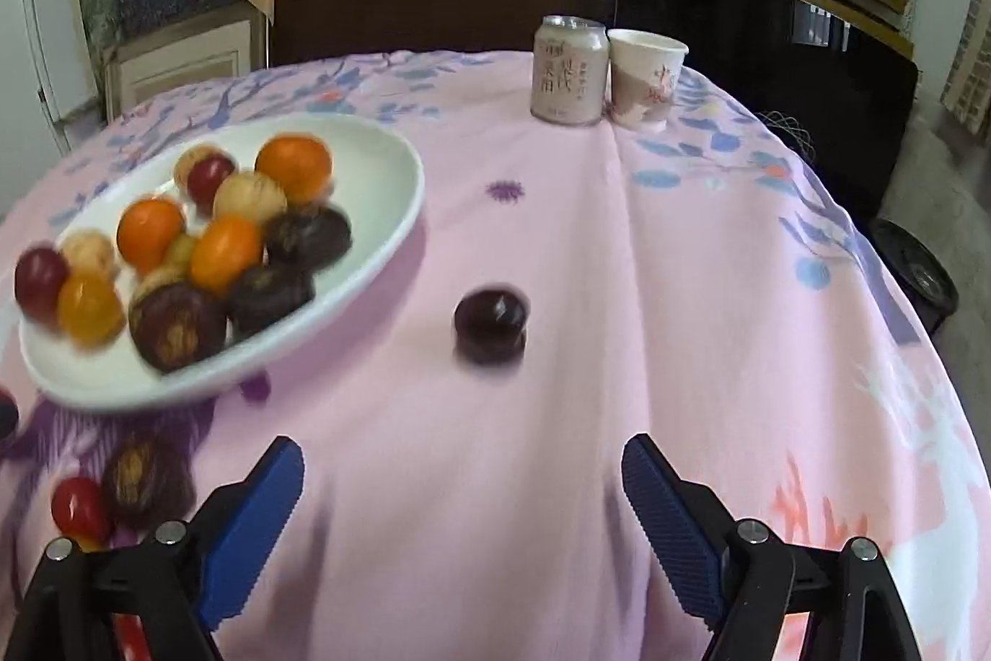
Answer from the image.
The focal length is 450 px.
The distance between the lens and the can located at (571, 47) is 11.7 inches.
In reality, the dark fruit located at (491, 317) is 1.1 inches wide.
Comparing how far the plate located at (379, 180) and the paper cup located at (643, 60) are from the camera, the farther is the paper cup.
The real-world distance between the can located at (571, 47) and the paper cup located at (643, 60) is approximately 2.5 inches.
